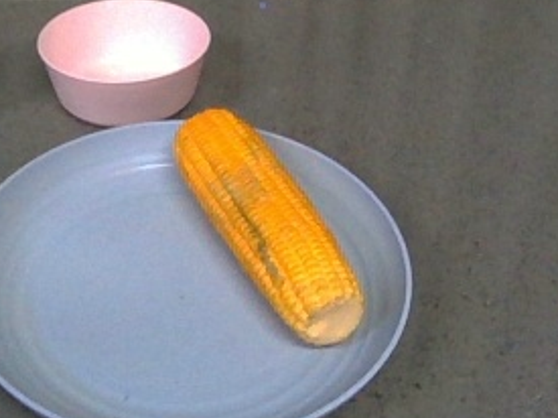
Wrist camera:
Measured across, the corn comes to 5 cm.
Measured in 3D, the distance from the corn near (240, 183) to the plate near (106, 305) is 9 cm.
When the bowl and the plate are compared by distance to the camera, the closer is the plate.
